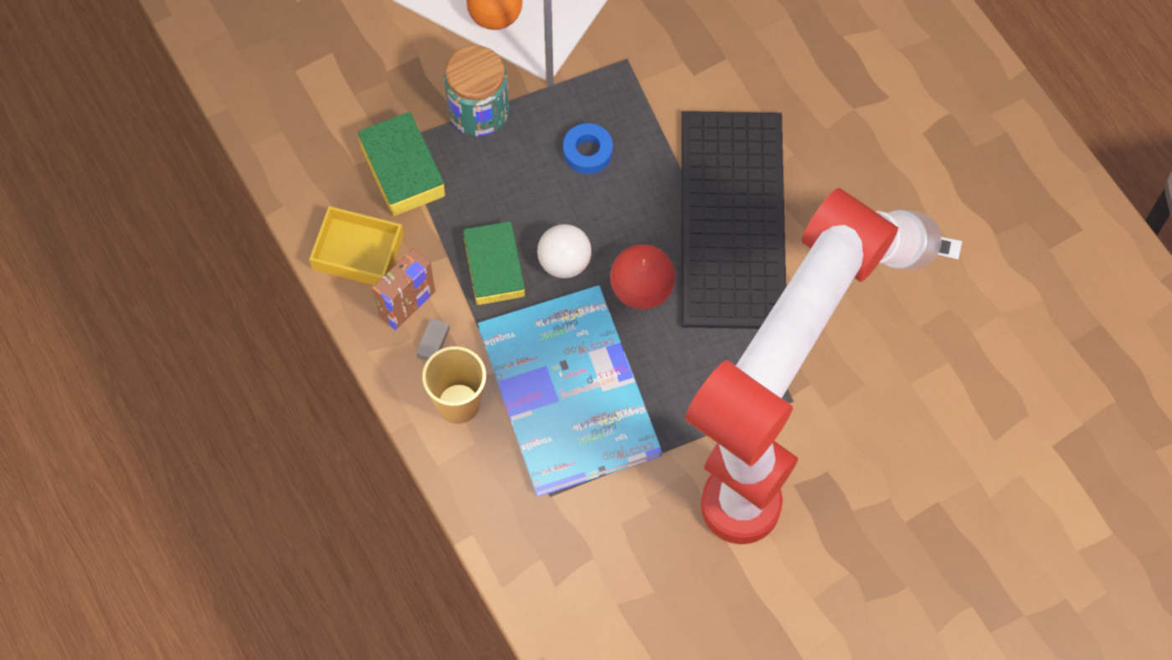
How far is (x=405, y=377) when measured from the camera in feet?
7.888

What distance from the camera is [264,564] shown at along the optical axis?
3.116 m

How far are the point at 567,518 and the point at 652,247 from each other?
34.9 centimetres

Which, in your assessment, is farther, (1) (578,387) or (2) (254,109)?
(2) (254,109)

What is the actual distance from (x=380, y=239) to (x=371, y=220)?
0.096 ft

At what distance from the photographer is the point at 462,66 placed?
245.3 centimetres

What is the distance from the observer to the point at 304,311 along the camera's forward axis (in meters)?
3.287

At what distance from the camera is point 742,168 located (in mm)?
2497

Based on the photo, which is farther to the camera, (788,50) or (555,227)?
(788,50)

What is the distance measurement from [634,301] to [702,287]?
98 millimetres

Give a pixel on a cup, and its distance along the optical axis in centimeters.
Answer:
[454, 383], 239.1 centimeters

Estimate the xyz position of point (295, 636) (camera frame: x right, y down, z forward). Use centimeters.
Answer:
(-45.5, 48.1, 307.0)

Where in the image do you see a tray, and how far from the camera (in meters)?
[356,246], 2.470 meters

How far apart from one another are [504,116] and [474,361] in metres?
0.369

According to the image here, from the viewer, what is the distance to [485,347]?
2418 millimetres

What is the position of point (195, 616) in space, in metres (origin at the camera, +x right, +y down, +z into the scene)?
(-0.615, 0.452, 3.082)

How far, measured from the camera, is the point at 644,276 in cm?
237.7

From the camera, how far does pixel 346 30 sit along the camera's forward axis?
2598 mm

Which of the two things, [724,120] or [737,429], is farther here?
[724,120]
